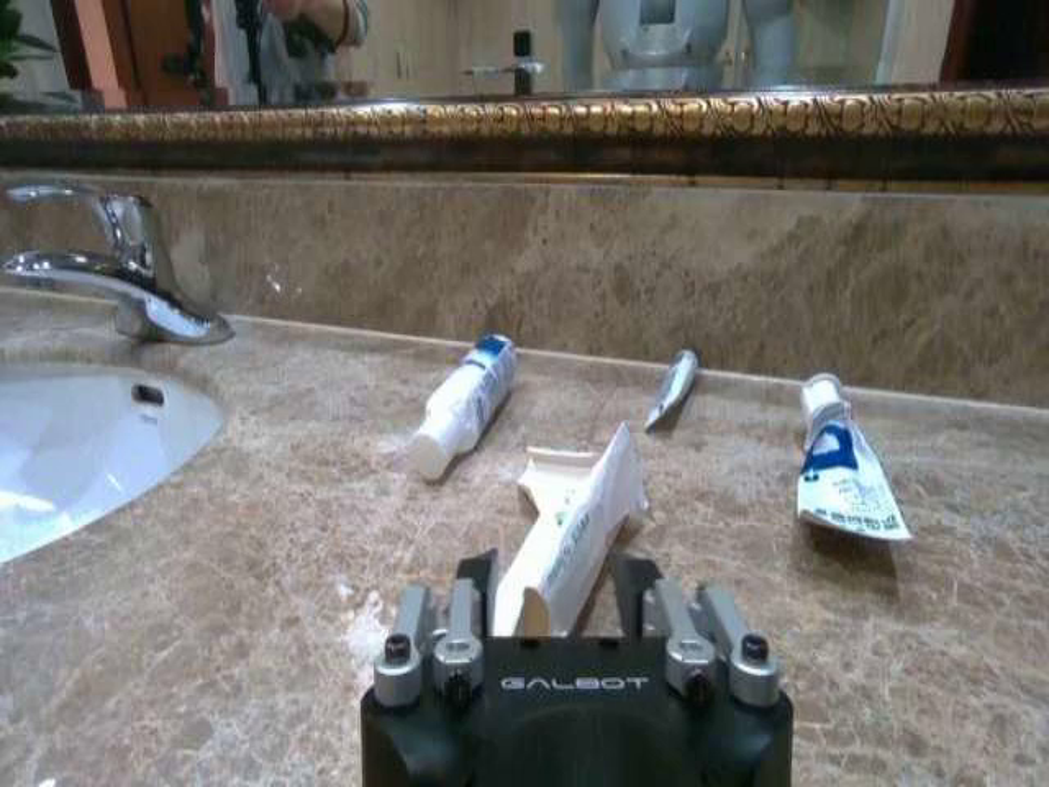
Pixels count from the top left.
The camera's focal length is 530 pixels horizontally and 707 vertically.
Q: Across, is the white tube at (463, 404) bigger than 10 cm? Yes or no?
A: no
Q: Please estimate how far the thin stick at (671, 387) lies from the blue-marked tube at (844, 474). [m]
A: approximately 0.127 m
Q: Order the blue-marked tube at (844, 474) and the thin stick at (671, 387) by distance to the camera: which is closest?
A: the blue-marked tube
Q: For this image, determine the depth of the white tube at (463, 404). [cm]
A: approximately 36.3 cm
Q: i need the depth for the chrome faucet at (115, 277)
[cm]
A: approximately 53.2 cm
